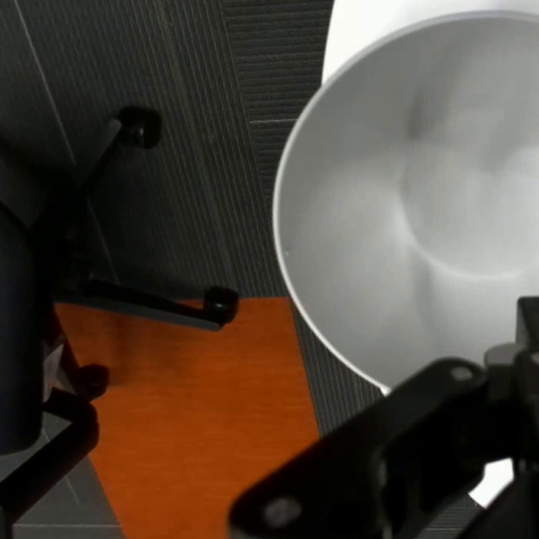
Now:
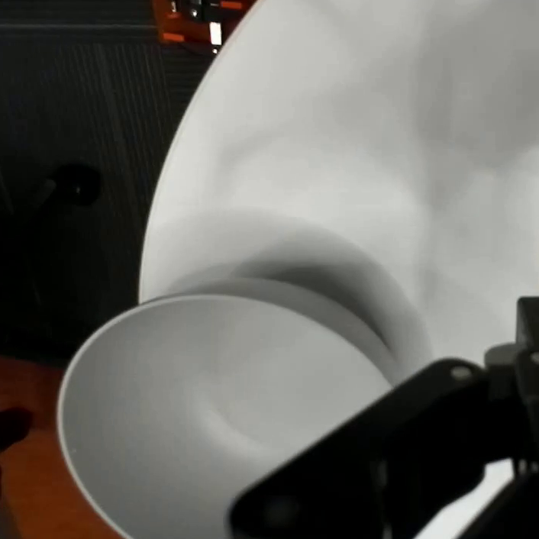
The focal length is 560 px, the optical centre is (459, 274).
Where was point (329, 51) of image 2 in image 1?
out of view
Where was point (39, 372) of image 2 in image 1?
[112, 324]
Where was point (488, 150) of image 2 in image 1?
out of view
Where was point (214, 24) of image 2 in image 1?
out of view
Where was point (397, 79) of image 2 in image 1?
out of view
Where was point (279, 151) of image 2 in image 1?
out of view
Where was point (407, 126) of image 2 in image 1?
out of view
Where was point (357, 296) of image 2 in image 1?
out of view
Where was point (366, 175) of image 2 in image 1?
out of view
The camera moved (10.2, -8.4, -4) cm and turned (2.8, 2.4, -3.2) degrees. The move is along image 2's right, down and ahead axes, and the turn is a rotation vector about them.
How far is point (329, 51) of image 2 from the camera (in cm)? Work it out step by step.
In image 1: out of view, so can't triangulate
Depth ≈ 25.8 cm
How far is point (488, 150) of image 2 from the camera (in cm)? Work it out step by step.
In image 1: out of view, so can't triangulate
Depth ≈ 27.3 cm
